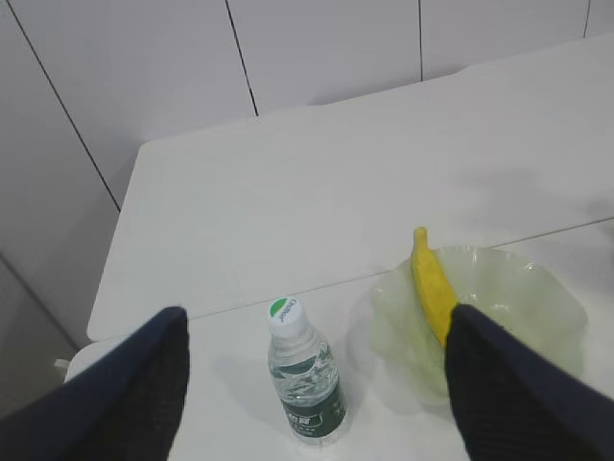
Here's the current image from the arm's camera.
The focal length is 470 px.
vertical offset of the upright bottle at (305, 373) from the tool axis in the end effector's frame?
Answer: Down 19.8 centimeters.
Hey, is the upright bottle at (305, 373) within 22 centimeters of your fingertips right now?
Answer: No.
